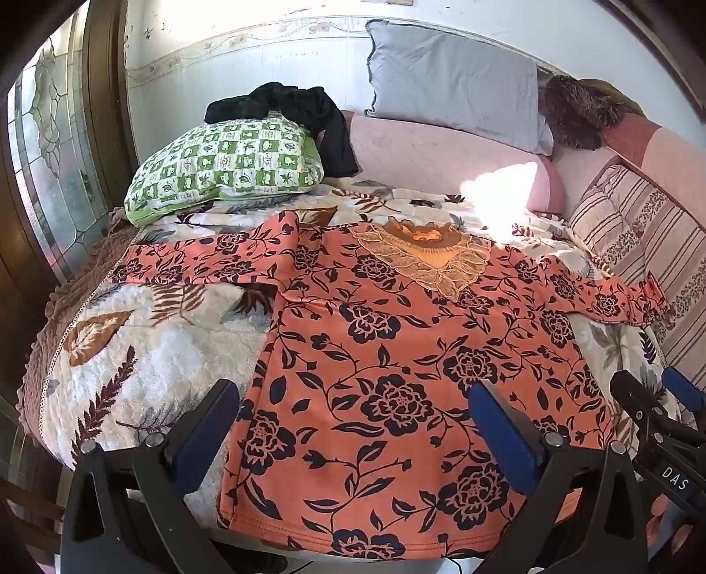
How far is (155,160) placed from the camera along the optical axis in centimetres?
47.0

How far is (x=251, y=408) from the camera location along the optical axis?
0.254 m

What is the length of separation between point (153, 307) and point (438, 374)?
0.430 m

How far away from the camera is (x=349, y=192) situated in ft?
2.107

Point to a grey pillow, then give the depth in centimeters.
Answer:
[449, 84], 56.9 centimeters

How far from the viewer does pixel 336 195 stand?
63.6 cm

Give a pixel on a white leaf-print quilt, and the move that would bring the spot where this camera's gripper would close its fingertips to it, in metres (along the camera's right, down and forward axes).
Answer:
(145, 353), offset (-0.281, 0.034, 0.156)

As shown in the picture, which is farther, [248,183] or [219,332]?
[248,183]

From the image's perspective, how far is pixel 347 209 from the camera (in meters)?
0.601

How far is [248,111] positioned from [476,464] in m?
0.802

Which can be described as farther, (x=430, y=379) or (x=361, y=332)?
(x=361, y=332)

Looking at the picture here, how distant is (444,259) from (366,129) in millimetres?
443

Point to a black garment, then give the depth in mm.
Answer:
[305,110], 580 mm

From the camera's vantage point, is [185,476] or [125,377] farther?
[125,377]

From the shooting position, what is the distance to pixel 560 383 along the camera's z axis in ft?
0.937

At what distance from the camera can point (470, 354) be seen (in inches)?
12.47

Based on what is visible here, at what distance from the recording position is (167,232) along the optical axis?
0.509 m

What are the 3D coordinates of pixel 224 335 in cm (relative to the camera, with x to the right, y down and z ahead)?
(-16.5, 4.1, 32.3)

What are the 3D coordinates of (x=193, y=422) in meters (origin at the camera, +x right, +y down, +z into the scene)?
(-0.054, 0.040, 0.074)

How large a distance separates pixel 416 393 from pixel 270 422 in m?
0.160

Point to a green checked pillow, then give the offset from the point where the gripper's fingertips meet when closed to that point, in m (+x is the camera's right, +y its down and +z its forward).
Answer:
(225, 168), offset (-0.274, -0.330, 0.360)
